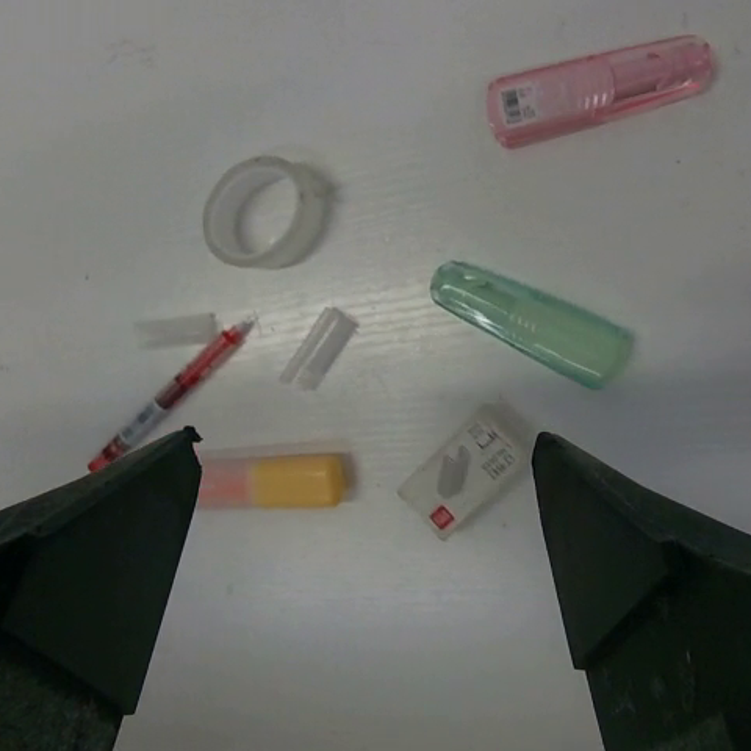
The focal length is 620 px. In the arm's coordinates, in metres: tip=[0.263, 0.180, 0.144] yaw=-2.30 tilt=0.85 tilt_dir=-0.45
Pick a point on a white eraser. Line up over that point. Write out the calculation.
White eraser: at (487, 454)
Where the gripper would land: (464, 395)
Offset right in the picture ≈ 0.012 m
Offset up in the picture ≈ -0.023 m
Picture right, in the arm's axes = (cos(yaw), sin(yaw)) = (cos(-2.30), sin(-2.30)) = (-0.666, -0.746)
Picture up, in the arm's axes = (-sin(yaw), cos(yaw)) = (0.746, -0.666)
Move = offset right × picture right + offset up × picture up = 0.012 × (-0.666, -0.746) + (-0.023) × (0.746, -0.666) = (-0.025, 0.006) m
Goal = tip + move = (0.263, 0.180) + (-0.025, 0.006) = (0.238, 0.186) m
Distance to move = √((-0.025)² + 0.006²) = 0.026 m
Already lined up (within 0.02 m)? 0.026 ≥ 0.02, so no
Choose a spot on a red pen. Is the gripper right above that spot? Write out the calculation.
Red pen: at (219, 351)
Where the gripper would land: (464, 395)
Offset right in the picture ≈ -0.119 m
Offset up in the picture ≈ 0.018 m
Picture right, in the arm's axes = (cos(yaw), sin(yaw)) = (cos(-2.30), sin(-2.30)) = (-0.666, -0.746)
Picture up, in the arm's axes = (-sin(yaw), cos(yaw)) = (0.746, -0.666)
Move = offset right × picture right + offset up × picture up = -0.119 × (-0.666, -0.746) + 0.018 × (0.746, -0.666) = (0.093, 0.077) m
Goal = tip + move = (0.263, 0.180) + (0.093, 0.077) = (0.356, 0.257) m
Distance to move = √(0.093² + 0.077²) = 0.121 m
Lined up (within 0.02 m)? 0.121 ≥ 0.02, so no
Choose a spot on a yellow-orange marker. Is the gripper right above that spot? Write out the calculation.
Yellow-orange marker: at (309, 481)
Where the gripper would land: (464, 395)
Offset right in the picture ≈ -0.067 m
Offset up in the picture ≈ -0.040 m
Picture right, in the arm's axes = (cos(yaw), sin(yaw)) = (cos(-2.30), sin(-2.30)) = (-0.666, -0.746)
Picture up, in the arm's axes = (-sin(yaw), cos(yaw)) = (0.746, -0.666)
Move = offset right × picture right + offset up × picture up = -0.067 × (-0.666, -0.746) + (-0.040) × (0.746, -0.666) = (0.015, 0.077) m
Goal = tip + move = (0.263, 0.180) + (0.015, 0.077) = (0.278, 0.257) m
Distance to move = √(0.015² + 0.077²) = 0.078 m
Lined up (within 0.02 m)? 0.078 ≥ 0.02, so no
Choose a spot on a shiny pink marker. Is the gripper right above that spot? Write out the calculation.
Shiny pink marker: at (584, 93)
Where the gripper would land: (464, 395)
Offset right in the picture ≈ 0.048 m
Offset up in the picture ≈ 0.121 m
Picture right, in the arm's axes = (cos(yaw), sin(yaw)) = (cos(-2.30), sin(-2.30)) = (-0.666, -0.746)
Picture up, in the arm's axes = (-sin(yaw), cos(yaw)) = (0.746, -0.666)
Move = offset right × picture right + offset up × picture up = 0.048 × (-0.666, -0.746) + 0.121 × (0.746, -0.666) = (0.058, -0.116) m
Goal = tip + move = (0.263, 0.180) + (0.058, -0.116) = (0.321, 0.064) m
Distance to move = √(0.058² + (-0.116)²) = 0.130 m
Lined up (within 0.02 m)? 0.130 ≥ 0.02, so no
